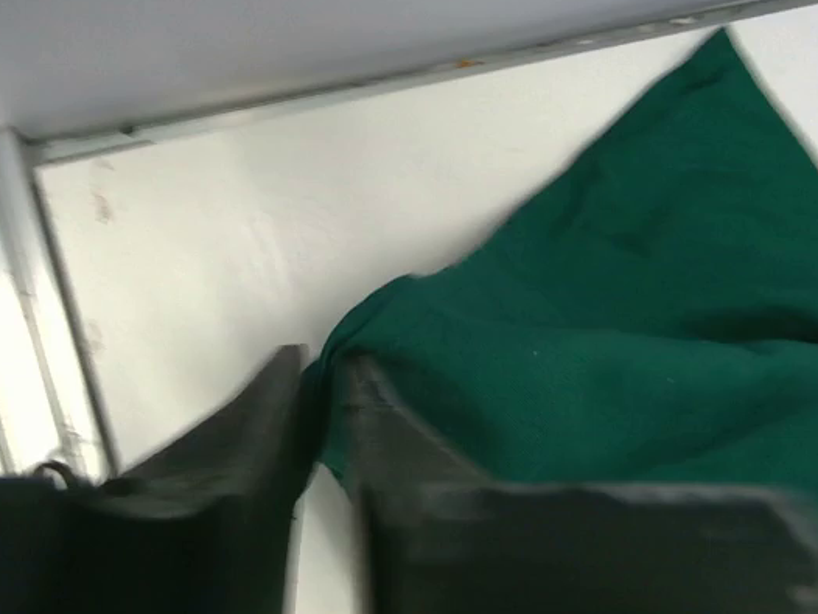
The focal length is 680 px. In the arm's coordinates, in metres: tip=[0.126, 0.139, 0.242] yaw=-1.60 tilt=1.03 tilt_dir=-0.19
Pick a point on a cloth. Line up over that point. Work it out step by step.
Cloth: at (677, 333)
Where the gripper would land: (229, 365)
Error right in the picture: about 0.287 m
Error up in the picture: about 0.024 m
Picture right, in the arm's axes = (cos(yaw), sin(yaw)) = (cos(-1.60), sin(-1.60)) = (-0.029, -1.000)
Picture up, in the arm's axes = (-sin(yaw), cos(yaw)) = (1.000, -0.029)
Move = error right * picture right + error up * picture up = 0.287 * (-0.029, -1.000) + 0.024 * (1.000, -0.029) = (0.016, -0.288) m
New position = tip + move = (0.126, 0.139) + (0.016, -0.288) = (0.142, -0.149) m
Length of the move = sqrt(0.016^2 + (-0.288)^2) = 0.288 m
Lined up before the move (within 0.02 m)? 0.288 >= 0.02, so no
